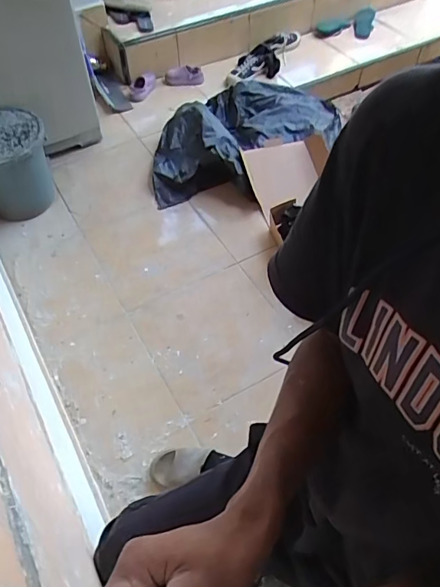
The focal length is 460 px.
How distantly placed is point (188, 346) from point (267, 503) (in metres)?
1.042

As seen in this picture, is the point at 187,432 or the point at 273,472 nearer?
the point at 273,472

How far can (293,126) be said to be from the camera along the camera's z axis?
186.8 cm

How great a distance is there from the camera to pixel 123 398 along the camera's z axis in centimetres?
126.8

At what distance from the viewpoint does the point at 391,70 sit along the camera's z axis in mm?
2403

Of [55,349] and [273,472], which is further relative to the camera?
[55,349]

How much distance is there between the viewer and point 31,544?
465 mm

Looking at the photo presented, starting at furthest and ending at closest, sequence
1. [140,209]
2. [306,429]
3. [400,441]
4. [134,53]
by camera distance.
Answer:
[134,53] → [140,209] → [306,429] → [400,441]

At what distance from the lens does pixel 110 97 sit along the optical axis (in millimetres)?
2049

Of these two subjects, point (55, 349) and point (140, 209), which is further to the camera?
point (140, 209)

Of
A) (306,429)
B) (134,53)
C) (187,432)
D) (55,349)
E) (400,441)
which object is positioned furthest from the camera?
(134,53)

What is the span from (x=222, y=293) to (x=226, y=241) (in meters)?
0.228

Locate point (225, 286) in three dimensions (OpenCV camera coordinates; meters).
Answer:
(0.019, -0.021, 1.497)

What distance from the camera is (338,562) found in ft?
1.590

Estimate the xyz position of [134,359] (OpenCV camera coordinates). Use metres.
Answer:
(-0.249, 0.193, 1.351)

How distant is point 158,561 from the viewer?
0.943 ft

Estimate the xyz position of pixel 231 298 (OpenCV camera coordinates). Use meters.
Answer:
(0.035, 0.016, 1.468)

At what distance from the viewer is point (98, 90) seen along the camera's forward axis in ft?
6.697

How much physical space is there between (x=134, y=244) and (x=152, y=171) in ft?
1.124

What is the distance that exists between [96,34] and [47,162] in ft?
2.643

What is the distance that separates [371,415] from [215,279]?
3.810 ft

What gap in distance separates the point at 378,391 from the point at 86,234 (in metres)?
1.448

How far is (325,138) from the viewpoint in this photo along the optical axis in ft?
6.153
